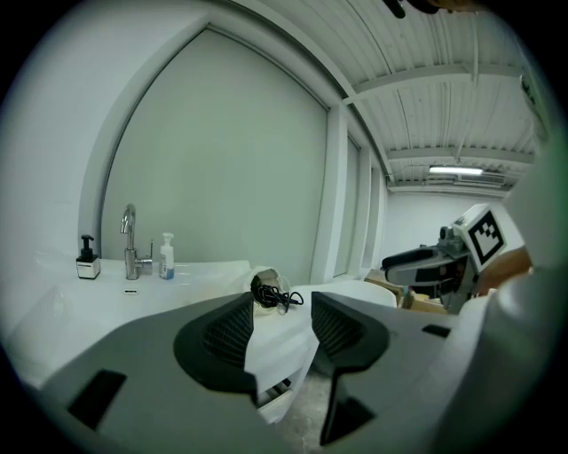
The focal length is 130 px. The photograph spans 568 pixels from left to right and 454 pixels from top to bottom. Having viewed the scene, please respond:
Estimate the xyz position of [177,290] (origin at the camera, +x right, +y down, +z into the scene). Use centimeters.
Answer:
(-39.6, 23.5, 38.5)

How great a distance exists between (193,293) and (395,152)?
3841mm

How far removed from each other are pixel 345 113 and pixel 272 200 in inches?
66.89

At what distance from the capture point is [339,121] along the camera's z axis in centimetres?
130.3

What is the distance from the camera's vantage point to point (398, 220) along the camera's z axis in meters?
3.42

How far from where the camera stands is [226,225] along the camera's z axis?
760mm

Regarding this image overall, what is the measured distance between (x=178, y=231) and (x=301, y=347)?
2.370ft

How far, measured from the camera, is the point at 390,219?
356.9cm

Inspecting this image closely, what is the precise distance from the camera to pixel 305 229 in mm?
1250

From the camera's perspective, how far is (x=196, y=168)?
614 millimetres

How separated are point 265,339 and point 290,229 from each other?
2.937 feet

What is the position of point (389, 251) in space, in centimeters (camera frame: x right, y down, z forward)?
(321.6, 76.7, 348.7)

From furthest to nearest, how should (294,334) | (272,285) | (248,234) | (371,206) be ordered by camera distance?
(371,206)
(248,234)
(272,285)
(294,334)

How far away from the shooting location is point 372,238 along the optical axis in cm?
261.1

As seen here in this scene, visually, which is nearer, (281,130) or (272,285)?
(272,285)

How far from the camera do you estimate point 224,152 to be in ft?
2.32

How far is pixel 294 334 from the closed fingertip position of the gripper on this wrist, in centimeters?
27.0

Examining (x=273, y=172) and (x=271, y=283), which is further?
(x=273, y=172)

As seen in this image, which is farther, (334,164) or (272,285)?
(334,164)

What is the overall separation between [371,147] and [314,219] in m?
2.15

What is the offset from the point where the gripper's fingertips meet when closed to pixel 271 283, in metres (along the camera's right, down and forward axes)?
(-0.062, 0.169, 0.388)

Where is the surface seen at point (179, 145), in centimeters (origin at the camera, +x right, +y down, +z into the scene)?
(-55.8, -43.0, 53.6)

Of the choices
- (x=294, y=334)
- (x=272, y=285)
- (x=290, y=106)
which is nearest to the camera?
(x=294, y=334)

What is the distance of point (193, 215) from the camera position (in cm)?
63.3

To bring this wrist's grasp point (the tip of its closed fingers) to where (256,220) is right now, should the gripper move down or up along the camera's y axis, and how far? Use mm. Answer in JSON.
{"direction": "up", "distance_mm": 96}

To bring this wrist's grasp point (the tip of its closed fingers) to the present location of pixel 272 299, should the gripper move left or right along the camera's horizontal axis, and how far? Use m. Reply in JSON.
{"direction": "left", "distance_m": 0.050}

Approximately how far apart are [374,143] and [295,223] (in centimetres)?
262.1
